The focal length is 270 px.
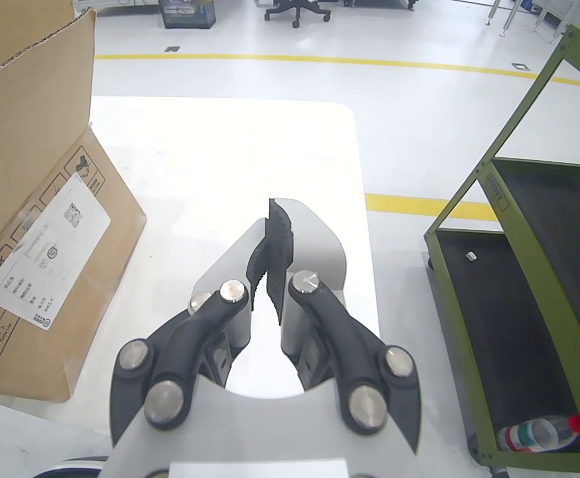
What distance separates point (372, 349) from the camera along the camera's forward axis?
0.08 meters

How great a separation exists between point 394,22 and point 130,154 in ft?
9.76

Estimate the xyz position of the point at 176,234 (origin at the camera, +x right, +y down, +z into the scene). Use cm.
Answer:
(-16.7, -0.5, 37.9)

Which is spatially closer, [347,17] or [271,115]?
[271,115]

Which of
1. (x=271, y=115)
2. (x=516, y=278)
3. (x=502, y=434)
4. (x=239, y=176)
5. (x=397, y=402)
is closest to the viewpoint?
(x=397, y=402)

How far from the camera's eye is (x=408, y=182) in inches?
52.07

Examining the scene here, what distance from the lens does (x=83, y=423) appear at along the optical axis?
26.6 centimetres

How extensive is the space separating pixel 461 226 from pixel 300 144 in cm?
99.1

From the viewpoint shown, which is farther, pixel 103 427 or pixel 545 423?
pixel 545 423

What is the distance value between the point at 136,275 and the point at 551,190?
3.155 ft

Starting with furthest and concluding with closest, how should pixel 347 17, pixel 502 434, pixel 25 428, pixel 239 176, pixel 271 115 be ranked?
pixel 347 17 → pixel 502 434 → pixel 271 115 → pixel 239 176 → pixel 25 428

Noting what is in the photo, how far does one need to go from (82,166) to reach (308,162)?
31.9 centimetres

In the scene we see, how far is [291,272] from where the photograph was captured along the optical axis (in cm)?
10.2

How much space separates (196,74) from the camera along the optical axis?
1786 mm

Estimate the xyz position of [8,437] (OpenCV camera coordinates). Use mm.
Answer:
(-295, 211, 248)

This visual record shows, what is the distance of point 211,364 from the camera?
7.9cm

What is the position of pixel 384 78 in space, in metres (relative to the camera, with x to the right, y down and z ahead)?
(0.653, -1.121, 1.830)

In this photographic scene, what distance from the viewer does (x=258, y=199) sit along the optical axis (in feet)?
1.35

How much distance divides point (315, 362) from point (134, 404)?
50 millimetres

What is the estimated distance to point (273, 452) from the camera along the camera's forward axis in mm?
53

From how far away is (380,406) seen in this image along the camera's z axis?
0.06 meters

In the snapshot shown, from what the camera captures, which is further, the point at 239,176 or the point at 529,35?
the point at 529,35

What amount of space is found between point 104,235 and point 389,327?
937 millimetres
